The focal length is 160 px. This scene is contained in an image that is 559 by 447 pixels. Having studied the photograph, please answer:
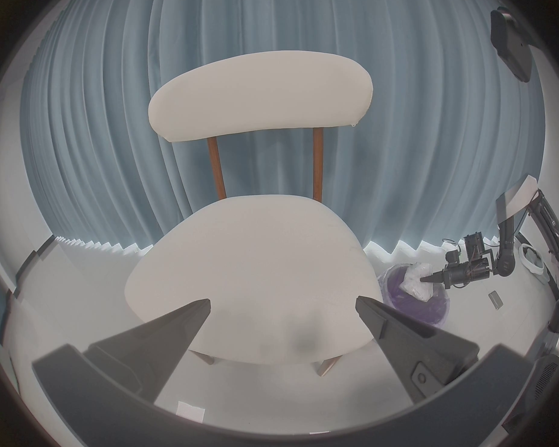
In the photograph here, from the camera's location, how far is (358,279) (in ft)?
0.611

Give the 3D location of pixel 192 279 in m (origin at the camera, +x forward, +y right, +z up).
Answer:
(0.200, -0.125, -0.081)

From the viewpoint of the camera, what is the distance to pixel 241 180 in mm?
585

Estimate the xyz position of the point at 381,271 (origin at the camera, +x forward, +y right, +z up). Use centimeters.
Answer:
(68.7, 51.4, -24.1)

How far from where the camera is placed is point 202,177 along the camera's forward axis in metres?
0.567

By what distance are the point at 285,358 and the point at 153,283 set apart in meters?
0.210

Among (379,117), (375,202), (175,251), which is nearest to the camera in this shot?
(175,251)

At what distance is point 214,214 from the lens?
13.77 inches

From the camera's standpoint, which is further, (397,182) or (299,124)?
(397,182)

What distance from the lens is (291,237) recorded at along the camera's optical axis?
10.55 inches

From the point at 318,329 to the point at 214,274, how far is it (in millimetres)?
154

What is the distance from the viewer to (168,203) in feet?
2.112

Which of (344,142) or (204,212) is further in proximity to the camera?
(344,142)

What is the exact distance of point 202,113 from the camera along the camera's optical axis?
0.285 meters

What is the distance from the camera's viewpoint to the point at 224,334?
145 mm

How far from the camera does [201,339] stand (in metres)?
0.140

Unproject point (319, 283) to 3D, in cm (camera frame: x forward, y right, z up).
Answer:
(18.8, 5.1, -7.6)

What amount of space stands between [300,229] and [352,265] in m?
0.113

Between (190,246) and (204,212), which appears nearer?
(190,246)

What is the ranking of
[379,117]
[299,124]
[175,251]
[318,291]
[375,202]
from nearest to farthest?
[318,291]
[175,251]
[299,124]
[379,117]
[375,202]

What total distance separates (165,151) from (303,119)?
0.505 metres

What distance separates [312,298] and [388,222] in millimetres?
738

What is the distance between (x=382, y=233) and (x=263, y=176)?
0.675 metres
